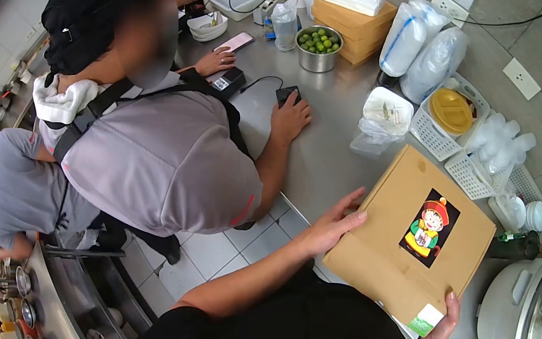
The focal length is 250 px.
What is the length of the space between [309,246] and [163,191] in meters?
0.239

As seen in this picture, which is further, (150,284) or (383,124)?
(150,284)

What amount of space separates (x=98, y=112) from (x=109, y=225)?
169.7 cm

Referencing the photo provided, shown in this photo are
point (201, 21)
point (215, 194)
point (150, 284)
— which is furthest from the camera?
point (150, 284)

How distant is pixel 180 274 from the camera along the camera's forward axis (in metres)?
1.552

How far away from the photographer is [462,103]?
1.828 feet

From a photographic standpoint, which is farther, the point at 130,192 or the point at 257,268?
the point at 257,268

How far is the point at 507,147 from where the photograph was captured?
0.480 m

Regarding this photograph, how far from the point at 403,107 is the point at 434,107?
141 millimetres

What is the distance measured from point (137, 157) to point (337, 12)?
2.400ft

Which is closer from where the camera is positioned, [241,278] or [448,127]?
[241,278]

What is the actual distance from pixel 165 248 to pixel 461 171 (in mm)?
1609

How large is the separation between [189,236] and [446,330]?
162.5cm

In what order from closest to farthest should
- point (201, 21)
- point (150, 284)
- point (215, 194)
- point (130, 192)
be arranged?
point (130, 192) → point (215, 194) → point (201, 21) → point (150, 284)

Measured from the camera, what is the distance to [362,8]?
612mm

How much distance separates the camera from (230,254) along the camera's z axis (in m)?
1.545

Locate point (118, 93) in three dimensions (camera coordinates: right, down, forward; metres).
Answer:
(-0.225, -0.115, 0.301)

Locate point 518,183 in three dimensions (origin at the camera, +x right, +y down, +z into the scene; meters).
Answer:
(0.929, 0.018, 0.580)

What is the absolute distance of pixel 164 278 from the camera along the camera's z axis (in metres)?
1.539

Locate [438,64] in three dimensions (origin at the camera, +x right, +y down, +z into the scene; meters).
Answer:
(0.422, -0.290, 0.495)

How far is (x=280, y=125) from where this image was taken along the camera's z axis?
0.693 metres

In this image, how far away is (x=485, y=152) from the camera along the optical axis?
1.946 ft

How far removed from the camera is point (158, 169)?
0.989ft
